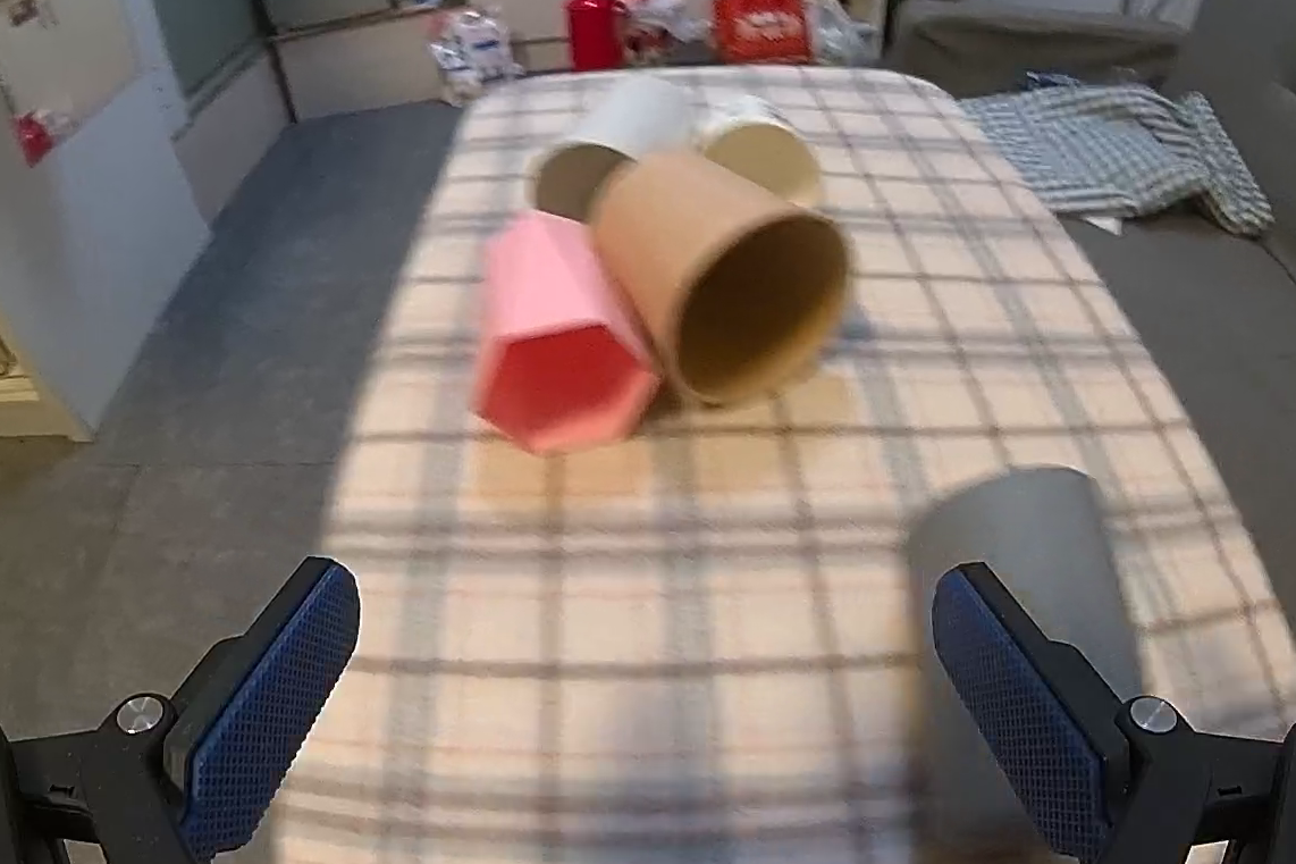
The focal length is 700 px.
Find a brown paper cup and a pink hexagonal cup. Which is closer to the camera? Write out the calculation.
Brown paper cup: at (735, 279), depth ≈ 33.2 cm
Pink hexagonal cup: at (565, 376), depth ≈ 25.7 cm
Compare the depths: 25.7 < 33.2
Closer to the camera: pink hexagonal cup
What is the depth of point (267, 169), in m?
1.604
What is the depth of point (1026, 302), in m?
0.334
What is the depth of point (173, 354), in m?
1.112
